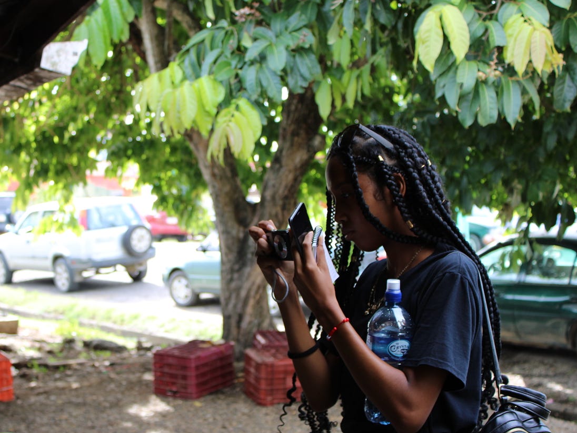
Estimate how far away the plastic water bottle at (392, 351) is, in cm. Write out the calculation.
Endpoints: (393, 279), (382, 424)
Physical size ≈ 34.0 cm
Apparent size = √((393 - 382)² + (424 - 279)²) = 145 px
Focal length ≈ 720 px
Depth = focal length × physical size / apparent size = 720 × 34.0 / 145 = 168.8 cm
